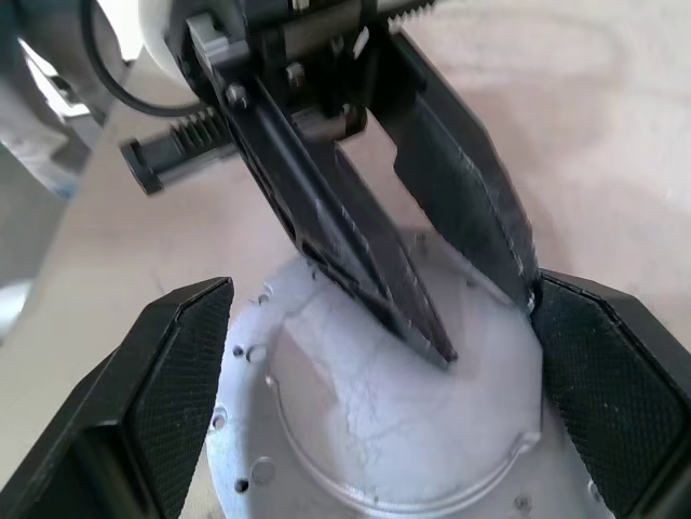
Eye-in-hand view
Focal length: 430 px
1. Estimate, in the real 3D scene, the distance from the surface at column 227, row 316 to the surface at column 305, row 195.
Approximately 3.3cm
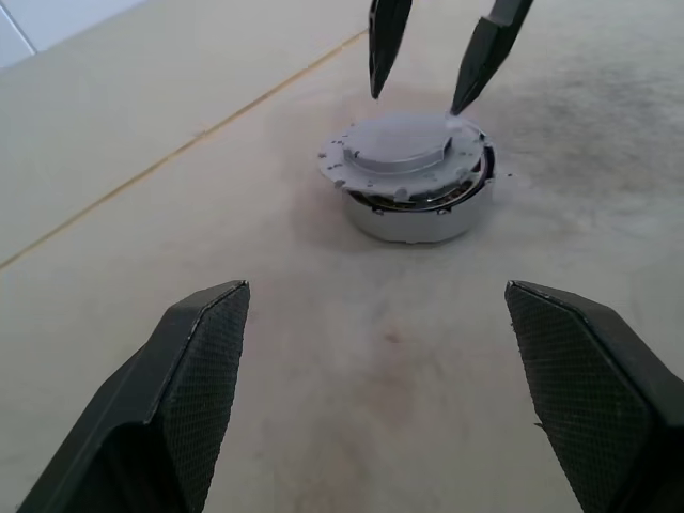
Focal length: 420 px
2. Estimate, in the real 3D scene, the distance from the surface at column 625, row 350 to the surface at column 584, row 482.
Approximately 2.4cm
